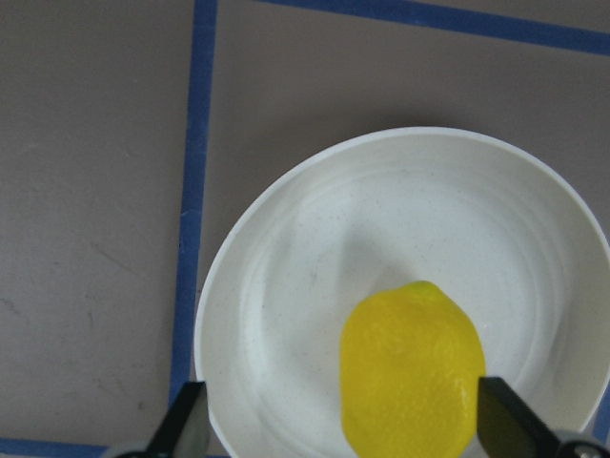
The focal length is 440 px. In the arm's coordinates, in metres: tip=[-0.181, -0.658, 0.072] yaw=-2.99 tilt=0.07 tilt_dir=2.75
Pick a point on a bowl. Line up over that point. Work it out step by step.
Bowl: pixel (454, 209)
Spot straight below the gripper: (323, 324)
Offset right in the picture: about 0.065 m
Offset up in the picture: about 0.057 m
Picture right, in the arm's axes = (cos(yaw), sin(yaw)) = (cos(-2.99), sin(-2.99)) = (-0.989, -0.151)
Picture up, in the arm's axes = (-sin(yaw), cos(yaw)) = (0.151, -0.989)
Move = offset right * picture right + offset up * picture up = 0.065 * (-0.989, -0.151) + 0.057 * (0.151, -0.989) = (-0.056, -0.066) m
New position = tip + move = (-0.181, -0.658) + (-0.056, -0.066) = (-0.237, -0.724) m
Distance to move = sqrt((-0.056)^2 + (-0.066)^2) = 0.087 m
Lined up already (within 0.02 m)? 0.087 >= 0.02, so no
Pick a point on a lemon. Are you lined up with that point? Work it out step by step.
Lemon: pixel (412, 352)
Spot straight below the gripper: (323, 324)
Offset right in the picture: about 0.030 m
Offset up in the picture: about 0.006 m (measured in the arm's xy plane; from this camera angle, the point appears below the landing spot)
Picture right, in the arm's axes = (cos(yaw), sin(yaw)) = (cos(-2.99), sin(-2.99)) = (-0.989, -0.151)
Picture up, in the arm's axes = (-sin(yaw), cos(yaw)) = (0.151, -0.989)
Move = offset right * picture right + offset up * picture up = 0.030 * (-0.989, -0.151) + 0.006 * (0.151, -0.989) = (-0.029, -0.010) m
New position = tip + move = (-0.181, -0.658) + (-0.029, -0.010) = (-0.210, -0.668) m
Distance to move = sqrt((-0.029)^2 + (-0.010)^2) = 0.031 m
Lined up (within 0.02 m)? 0.031 >= 0.02, so no
